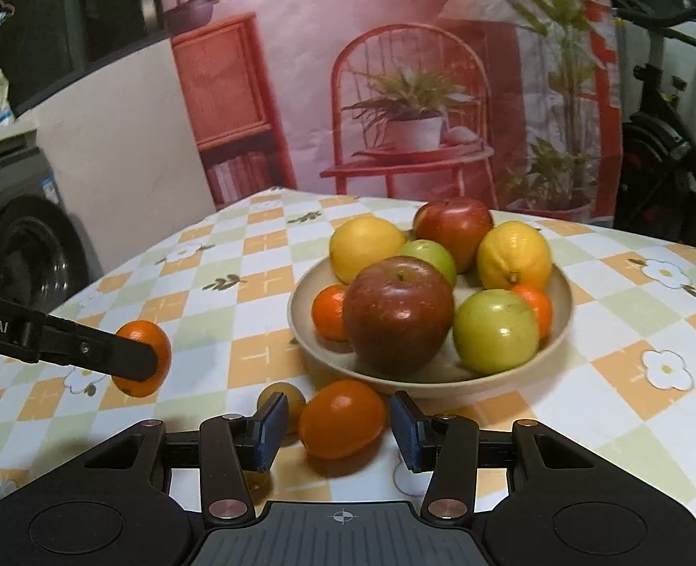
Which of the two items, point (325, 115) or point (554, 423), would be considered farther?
point (325, 115)

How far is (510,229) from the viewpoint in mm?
233

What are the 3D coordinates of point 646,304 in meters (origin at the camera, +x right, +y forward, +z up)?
(0.234, 0.223, -0.011)

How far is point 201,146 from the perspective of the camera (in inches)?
31.48

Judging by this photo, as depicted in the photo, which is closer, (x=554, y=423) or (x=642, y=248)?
(x=554, y=423)

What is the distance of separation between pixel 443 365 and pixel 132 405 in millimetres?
213

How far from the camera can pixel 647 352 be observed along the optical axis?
182mm

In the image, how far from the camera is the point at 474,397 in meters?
0.188

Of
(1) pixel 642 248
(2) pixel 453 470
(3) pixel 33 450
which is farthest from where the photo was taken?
(1) pixel 642 248

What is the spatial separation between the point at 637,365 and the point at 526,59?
0.941 m

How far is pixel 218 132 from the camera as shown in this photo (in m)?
0.791

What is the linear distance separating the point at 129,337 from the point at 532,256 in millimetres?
236

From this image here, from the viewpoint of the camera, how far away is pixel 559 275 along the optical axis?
0.230 m

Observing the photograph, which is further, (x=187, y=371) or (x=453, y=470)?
(x=187, y=371)

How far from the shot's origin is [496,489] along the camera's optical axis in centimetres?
13.6

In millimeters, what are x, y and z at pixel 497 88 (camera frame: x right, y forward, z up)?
(389, 823, 513)

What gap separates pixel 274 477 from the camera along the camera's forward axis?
0.539ft

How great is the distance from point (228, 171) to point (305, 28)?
15.37 inches

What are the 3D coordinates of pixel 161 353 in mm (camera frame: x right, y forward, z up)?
(-93, 167, -34)

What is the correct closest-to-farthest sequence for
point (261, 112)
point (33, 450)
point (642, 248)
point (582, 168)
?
1. point (33, 450)
2. point (642, 248)
3. point (261, 112)
4. point (582, 168)

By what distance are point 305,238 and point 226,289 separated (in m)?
0.120

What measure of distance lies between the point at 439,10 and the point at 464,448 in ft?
3.174

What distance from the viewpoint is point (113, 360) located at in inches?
5.43
